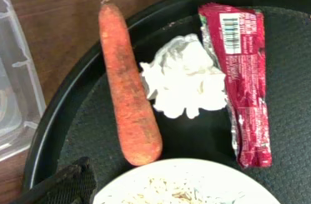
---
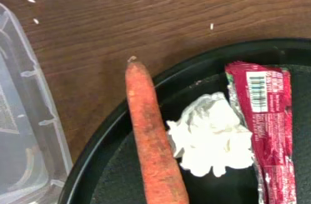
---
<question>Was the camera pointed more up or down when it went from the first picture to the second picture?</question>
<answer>up</answer>
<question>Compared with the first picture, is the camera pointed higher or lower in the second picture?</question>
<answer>higher</answer>
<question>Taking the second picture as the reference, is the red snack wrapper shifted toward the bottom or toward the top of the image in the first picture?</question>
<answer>toward the top</answer>
